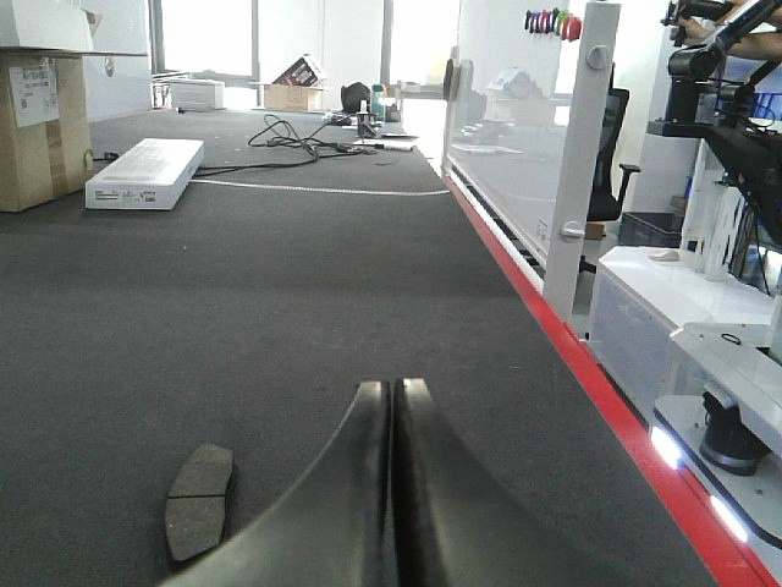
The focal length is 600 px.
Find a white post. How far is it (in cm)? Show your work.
Position in the image: (576, 159)
Opposite edges: (562, 159), (595, 164)
Span in the image = √((595 - 562)² + (164 - 159)²) = 33 px
Physical span ≈ 4.3 cm
Depth = focal length × physical span / span in the image = 600 × 4.3 / 33 = 78.2 cm
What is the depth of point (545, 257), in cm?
82.1
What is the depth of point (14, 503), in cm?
36.7
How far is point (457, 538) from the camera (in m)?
0.071
